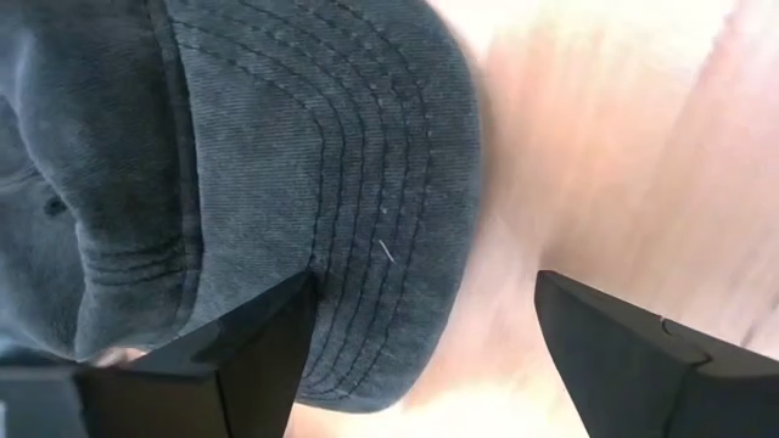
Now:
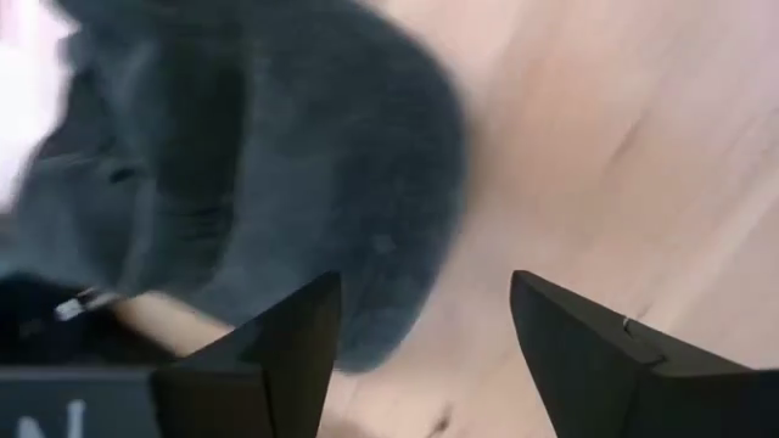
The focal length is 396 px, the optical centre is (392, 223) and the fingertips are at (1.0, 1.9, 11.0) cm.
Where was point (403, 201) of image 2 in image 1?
[406, 195]
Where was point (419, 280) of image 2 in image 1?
[436, 289]
